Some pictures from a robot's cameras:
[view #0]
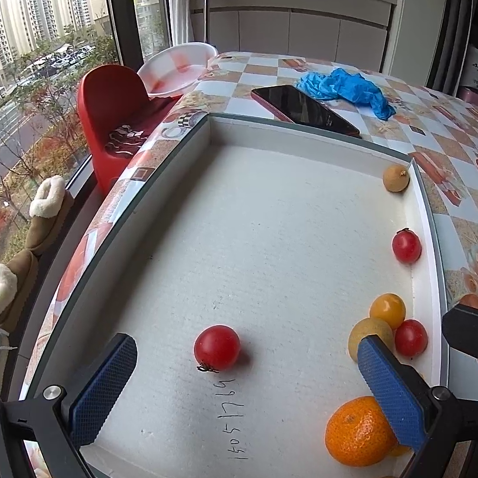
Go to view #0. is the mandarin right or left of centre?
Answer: Right
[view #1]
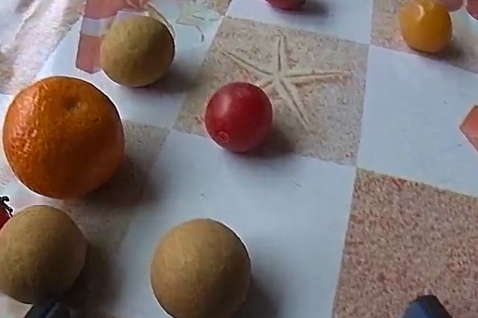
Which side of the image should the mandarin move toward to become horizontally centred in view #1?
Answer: Right
